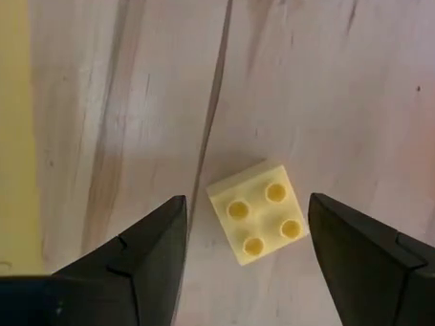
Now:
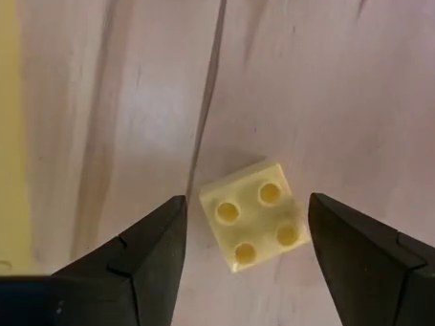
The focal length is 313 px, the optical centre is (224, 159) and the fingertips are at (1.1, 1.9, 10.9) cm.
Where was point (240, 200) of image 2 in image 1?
[249, 199]
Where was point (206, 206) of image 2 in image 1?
[216, 204]
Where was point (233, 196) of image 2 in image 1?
[243, 195]
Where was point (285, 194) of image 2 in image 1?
[289, 193]
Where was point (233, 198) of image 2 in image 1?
[243, 197]
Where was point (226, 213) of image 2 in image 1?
[236, 211]
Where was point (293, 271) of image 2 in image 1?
[292, 262]
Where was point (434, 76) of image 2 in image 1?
[411, 86]
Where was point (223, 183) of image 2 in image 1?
[232, 183]
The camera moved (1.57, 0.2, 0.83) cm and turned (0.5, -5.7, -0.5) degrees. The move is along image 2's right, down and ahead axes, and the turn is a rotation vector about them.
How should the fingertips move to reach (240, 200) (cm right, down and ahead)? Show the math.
Same point in image 1: (249, 199)
Lens distortion: small
Corrected for the turn = (249, 199) rotated by (-0.5, 5.7, 0.5) degrees = (280, 203)
Shift in x = 280 - 240 = 40 px
Pixels from centre = 280 - 224 = 56 px
Depth = (focal length * move right - pixels from centre * move ahead) / shift = (313 * 1.57 - 56 * 0.83) / 40 = (491.41 - 46.48) / 40 = 444.93 / 40 = 11.1 cm
Right of the camera = (x - centre x) * depth / focal length = (240 - 224) * 11.1 / 313 = 0.6 cm
Down from the camera = (y - centre y) * depth / focal length = (200 - 159) * 11.1 / 313 = 1.5 cm
From the fingertips = (right, down, depth) - fingertips = (0.6, 1.5, 11.1) - (1.1, 1.9, 10.9) = (-0.5, -0.4, 0.2) cm
Between the fingers? yes
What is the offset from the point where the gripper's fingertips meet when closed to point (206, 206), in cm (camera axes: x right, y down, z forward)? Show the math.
Same point in image 1: (216, 204)
Lens distortion: small
Corrected for the turn = (216, 204) rotated by (-0.5, 5.7, 0.5) degrees = (247, 207)
Shift in x = 247 - 206 = 41 px
Pixels from centre = 247 - 224 = 23 px
Depth = (focal length * move right - pixels from centre * move ahead) / shift = (313 * 1.57 - 23 * 0.83) / 41 = (491.41 - 19.09) / 41 = 472.32 / 41 = 11.5 cm
Right of the camera = (x - centre x) * depth / focal length = (206 - 224) * 11.5 / 313 = -0.7 cm
Down from the camera = (y - centre y) * depth / focal length = (206 - 159) * 11.5 / 313 = 1.7 cm
From the fingertips = (right, down, depth) - fingertips = (-0.7, 1.7, 11.5) - (1.1, 1.9, 10.9) = (-1.8, -0.2, 0.6) cm
Between the fingers? maybe
